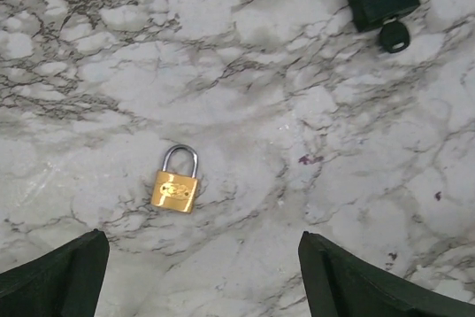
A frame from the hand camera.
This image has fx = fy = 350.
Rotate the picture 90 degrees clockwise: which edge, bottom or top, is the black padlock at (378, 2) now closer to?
bottom
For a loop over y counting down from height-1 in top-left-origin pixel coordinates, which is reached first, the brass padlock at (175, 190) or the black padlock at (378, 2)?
the brass padlock
